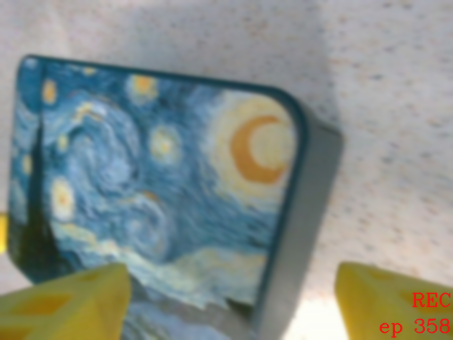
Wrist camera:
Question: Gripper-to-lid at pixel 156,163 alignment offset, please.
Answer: left by 1.1 inches, up by 1.2 inches

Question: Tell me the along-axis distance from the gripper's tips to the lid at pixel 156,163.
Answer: approximately 1.0 inches

